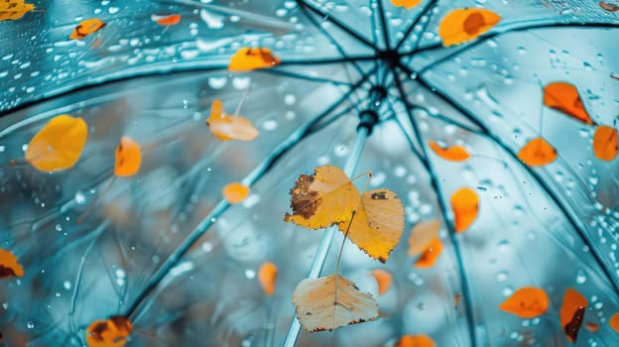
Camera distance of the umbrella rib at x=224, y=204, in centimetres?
74.6

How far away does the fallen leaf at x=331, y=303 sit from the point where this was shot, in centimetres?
73.3

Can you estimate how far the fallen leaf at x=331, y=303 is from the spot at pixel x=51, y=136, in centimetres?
26.1

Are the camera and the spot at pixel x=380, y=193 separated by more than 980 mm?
No.

